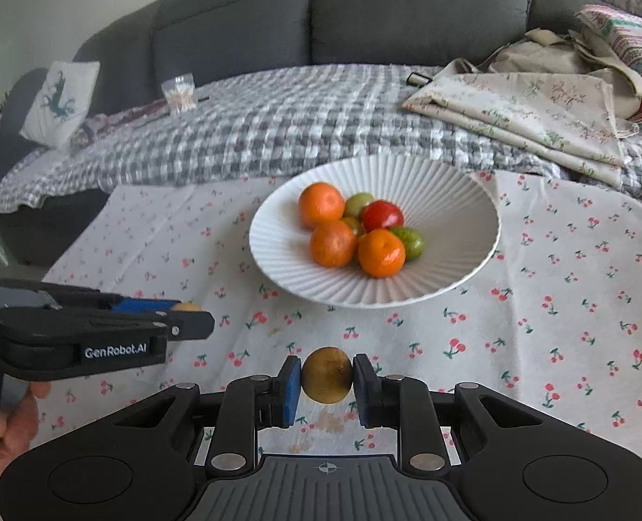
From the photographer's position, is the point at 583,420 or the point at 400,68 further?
the point at 400,68

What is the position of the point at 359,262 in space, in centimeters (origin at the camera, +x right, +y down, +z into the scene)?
(2.9, 0.1, 25.8)

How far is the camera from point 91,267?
37.8 cm

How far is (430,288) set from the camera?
214 millimetres

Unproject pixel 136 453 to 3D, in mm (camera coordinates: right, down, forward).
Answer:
(-37, 38, 53)

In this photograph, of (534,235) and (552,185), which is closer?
(534,235)

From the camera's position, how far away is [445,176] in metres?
0.32

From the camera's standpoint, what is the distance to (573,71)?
398mm

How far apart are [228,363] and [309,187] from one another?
0.544ft

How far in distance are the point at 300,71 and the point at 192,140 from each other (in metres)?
0.41

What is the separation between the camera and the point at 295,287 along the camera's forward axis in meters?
0.23

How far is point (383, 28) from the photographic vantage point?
68.9 cm

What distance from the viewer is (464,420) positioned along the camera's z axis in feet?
0.24

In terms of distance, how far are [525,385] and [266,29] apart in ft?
3.30

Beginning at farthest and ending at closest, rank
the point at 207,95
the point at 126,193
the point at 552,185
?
the point at 207,95, the point at 126,193, the point at 552,185

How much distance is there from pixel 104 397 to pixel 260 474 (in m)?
0.26

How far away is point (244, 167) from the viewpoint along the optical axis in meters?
0.45

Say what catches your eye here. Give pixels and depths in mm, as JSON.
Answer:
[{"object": "red fruit", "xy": [383, 215], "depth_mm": 290}, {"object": "white ribbed bowl", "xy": [455, 213], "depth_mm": 288}, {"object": "similar brown fruit", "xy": [326, 375], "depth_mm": 122}]
